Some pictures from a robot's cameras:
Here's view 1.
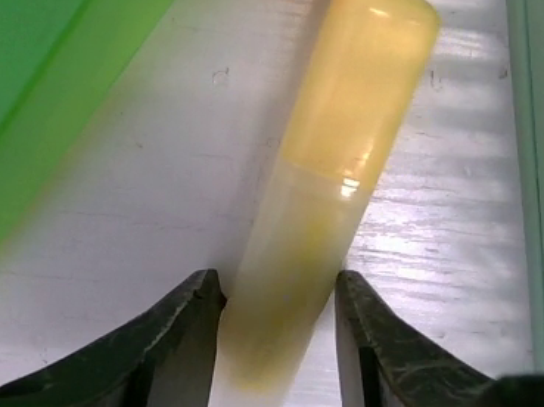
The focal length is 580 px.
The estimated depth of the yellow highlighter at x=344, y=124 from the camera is 4.9 in.
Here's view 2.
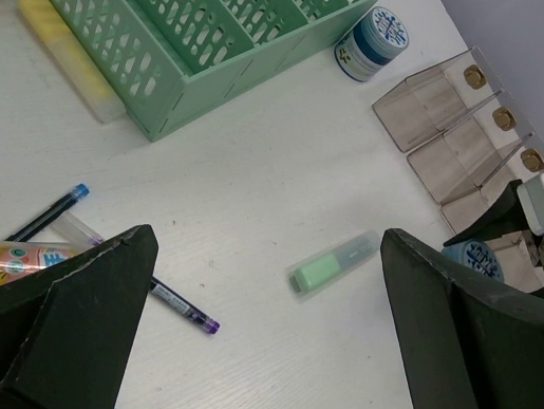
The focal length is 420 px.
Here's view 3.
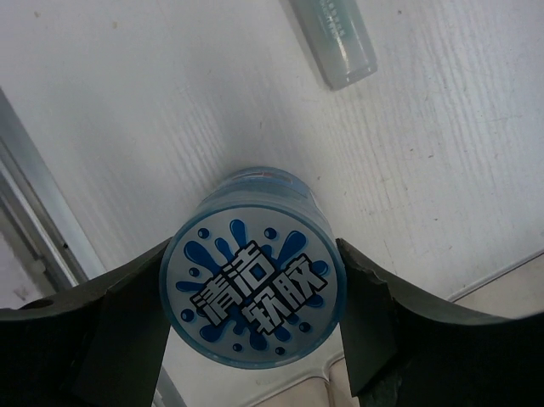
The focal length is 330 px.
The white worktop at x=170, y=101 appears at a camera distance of 6.5 in.
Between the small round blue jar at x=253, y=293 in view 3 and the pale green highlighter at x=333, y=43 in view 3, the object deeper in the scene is the pale green highlighter.
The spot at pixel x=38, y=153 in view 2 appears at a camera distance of 12.0 in.
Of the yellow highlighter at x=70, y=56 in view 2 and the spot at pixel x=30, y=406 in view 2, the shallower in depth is the spot at pixel x=30, y=406 in view 2.
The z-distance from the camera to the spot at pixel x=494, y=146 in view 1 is 5.6 in.
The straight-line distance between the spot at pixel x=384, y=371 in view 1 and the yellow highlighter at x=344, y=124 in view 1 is 2.4 in.
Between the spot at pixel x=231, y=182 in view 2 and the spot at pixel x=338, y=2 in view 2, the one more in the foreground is the spot at pixel x=231, y=182 in view 2.
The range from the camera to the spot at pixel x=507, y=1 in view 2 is 29.5 in.
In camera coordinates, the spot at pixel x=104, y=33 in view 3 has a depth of 6.2 in.
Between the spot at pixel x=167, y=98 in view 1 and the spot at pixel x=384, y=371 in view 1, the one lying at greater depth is the spot at pixel x=167, y=98 in view 1.
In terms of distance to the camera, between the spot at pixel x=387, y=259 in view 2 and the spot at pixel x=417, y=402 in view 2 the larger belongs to the spot at pixel x=387, y=259 in view 2.
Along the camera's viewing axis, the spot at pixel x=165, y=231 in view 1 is 5.7 in out.
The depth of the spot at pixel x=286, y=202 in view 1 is 5.2 in.
